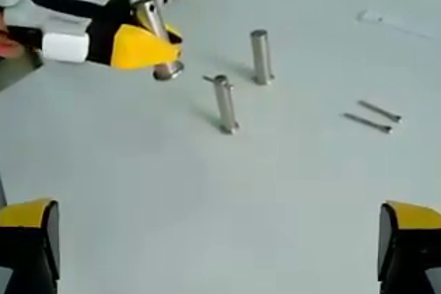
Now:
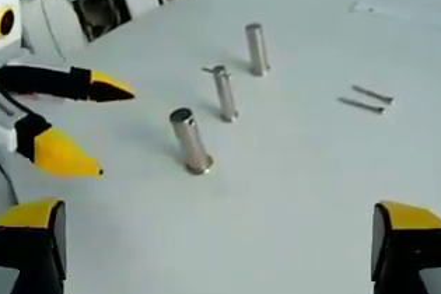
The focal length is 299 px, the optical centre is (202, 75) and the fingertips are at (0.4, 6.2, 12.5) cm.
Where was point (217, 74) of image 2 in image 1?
[218, 84]
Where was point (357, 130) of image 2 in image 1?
[363, 147]
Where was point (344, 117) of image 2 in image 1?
[349, 133]
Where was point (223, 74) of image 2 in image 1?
[224, 85]
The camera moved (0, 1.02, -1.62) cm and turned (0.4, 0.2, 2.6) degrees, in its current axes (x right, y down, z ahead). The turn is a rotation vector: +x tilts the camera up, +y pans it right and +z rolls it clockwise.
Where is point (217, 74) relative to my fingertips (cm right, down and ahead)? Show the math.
Same point in image 1: (218, 84)
Lens distortion: small
With the camera's turn undone = (218, 84) rotated by (-0.4, -0.2, -2.6) degrees = (217, 85)
Parallax in y = 85 − 74 = 11 px
Pixels from centre = 85 − 75 = 10 px
Depth = (focal length × move down − pixels from centre × move ahead) ÷ parallax = (299 × 1.02 − 10 × (-1.62)) ÷ 11 = (304.98 − (-16.2)) ÷ 11 = 321.18 ÷ 11 = 29.2 cm
Right of the camera = (x − centre x) × depth ÷ focal length = (217 − 202) × 29.2 ÷ 299 = 1.5 cm
Down from the camera = (y − centre y) × depth ÷ focal length = (74 − 75) × 29.2 ÷ 299 = -0.1 cm
Offset = (right, down, depth) − fingertips = (1.5, -0.1, 29.2) − (0.4, 6.2, 12.5) = (1.1, -6.3, 16.7) cm
Would the fingertips close on that exact spot? no
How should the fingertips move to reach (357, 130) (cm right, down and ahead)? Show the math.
Same point in image 1: (363, 147)
Lens distortion: too large to triangulate
Estimated depth ≈ 25.6 cm
Right of the camera ≈ 14.8 cm
Down from the camera ≈ 5.3 cm
Offset = (right, down, depth) − fingertips = (14.8, 5.3, 25.6) − (0.4, 6.2, 12.5) = (14.4, -0.9, 13.1) cm
Would the fingertips close on that exact spot? no
